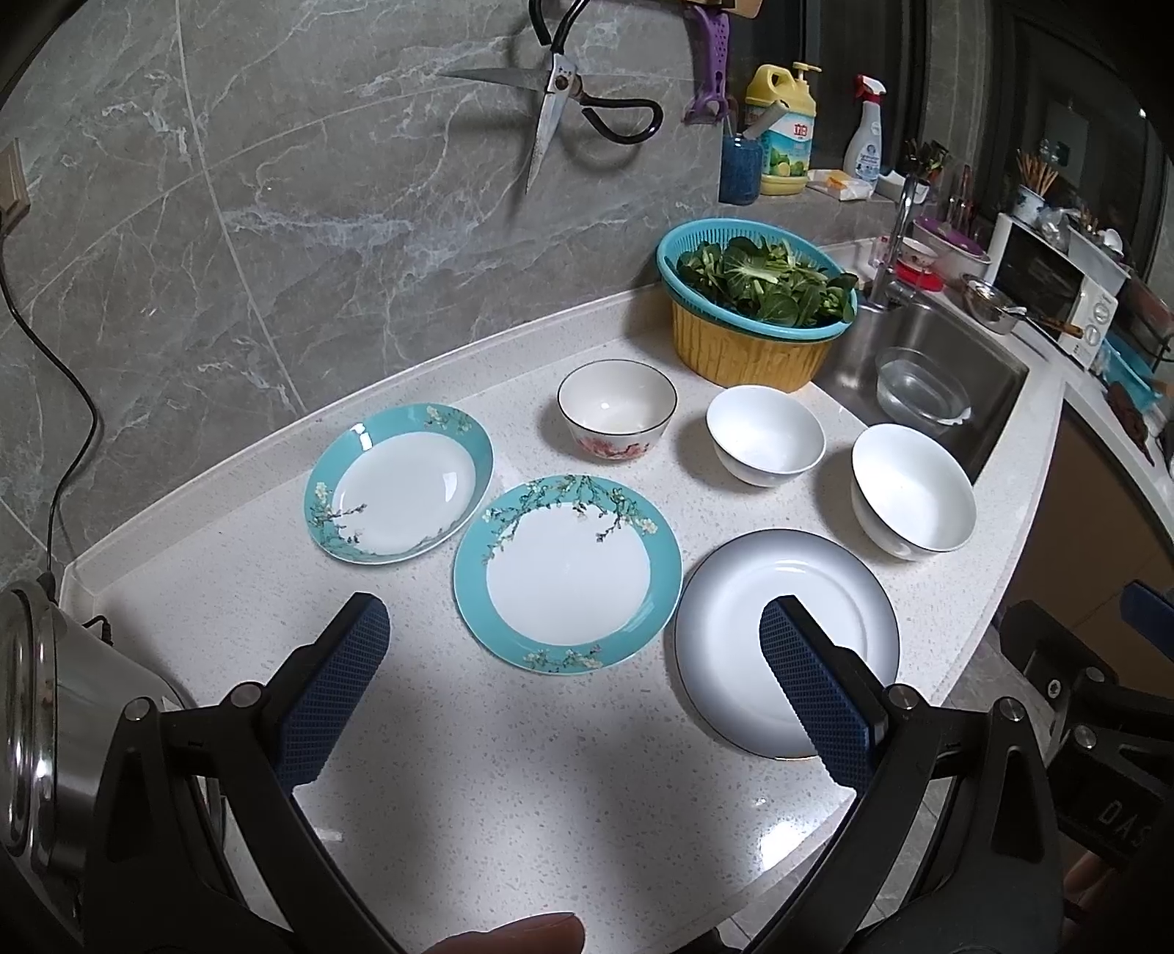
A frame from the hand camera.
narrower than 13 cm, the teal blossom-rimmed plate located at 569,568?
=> No.
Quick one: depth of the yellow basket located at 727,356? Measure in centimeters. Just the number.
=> 47.3
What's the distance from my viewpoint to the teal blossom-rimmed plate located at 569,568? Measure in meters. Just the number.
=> 0.361
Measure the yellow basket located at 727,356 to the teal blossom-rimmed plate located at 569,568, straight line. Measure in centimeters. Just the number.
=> 28.9
